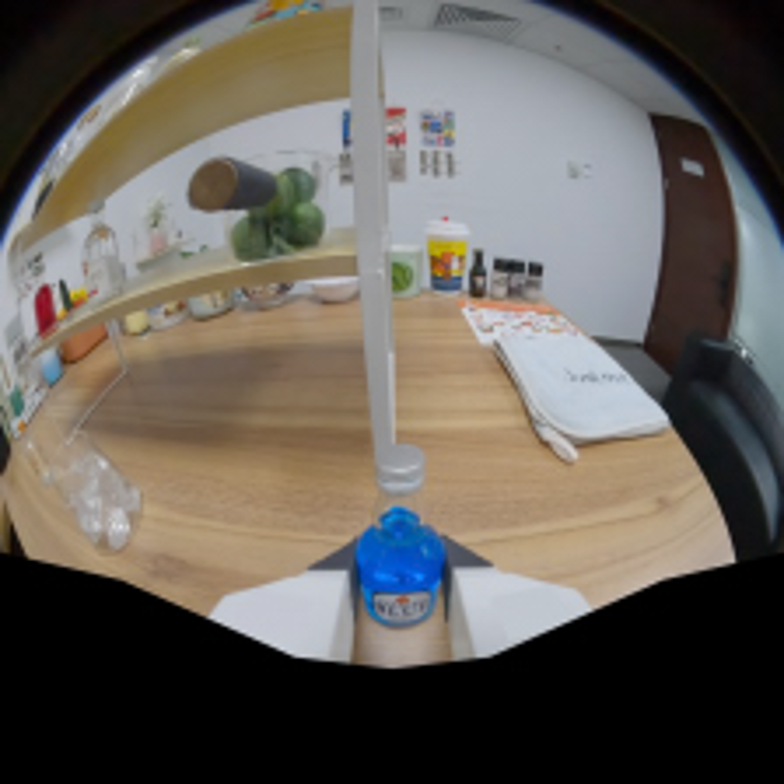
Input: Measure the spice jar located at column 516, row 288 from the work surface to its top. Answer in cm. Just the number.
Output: 7.0
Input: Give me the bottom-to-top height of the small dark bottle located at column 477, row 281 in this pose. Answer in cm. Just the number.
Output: 8.6
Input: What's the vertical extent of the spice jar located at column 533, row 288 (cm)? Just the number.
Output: 7.4
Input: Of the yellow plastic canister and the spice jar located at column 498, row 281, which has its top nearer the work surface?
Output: spice jar
